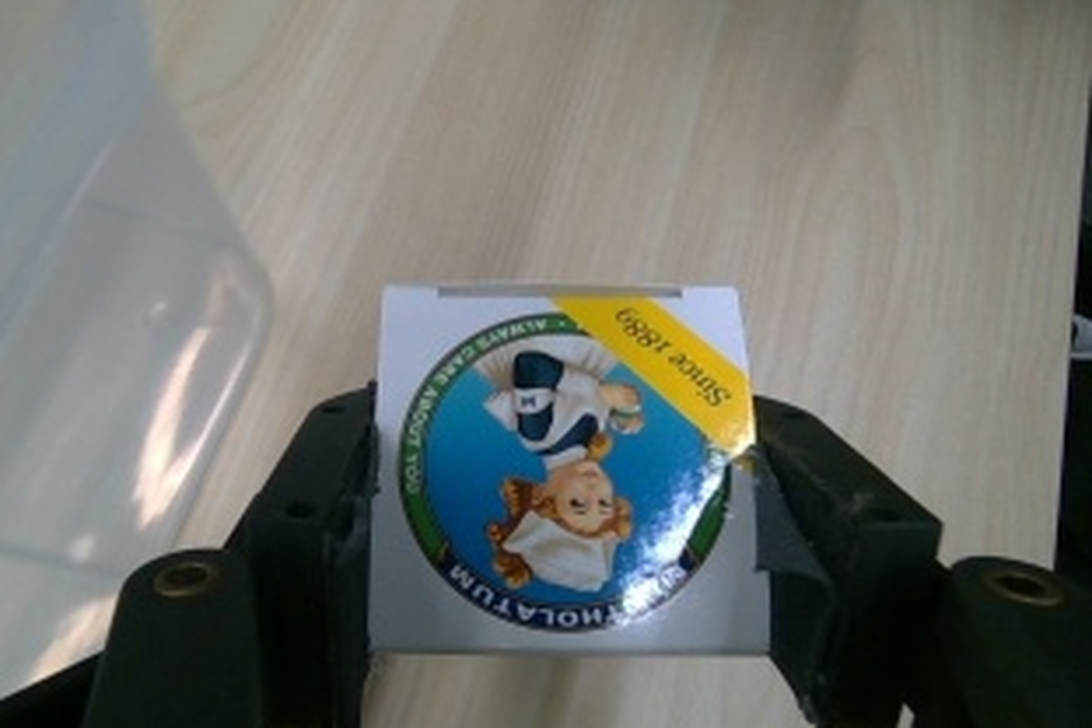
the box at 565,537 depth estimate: 7.7 centimeters
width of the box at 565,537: 3.8 centimeters
